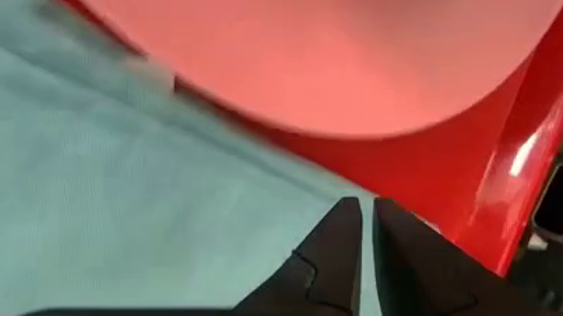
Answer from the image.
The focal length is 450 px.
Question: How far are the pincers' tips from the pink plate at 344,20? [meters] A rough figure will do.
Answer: It measures 0.07m.

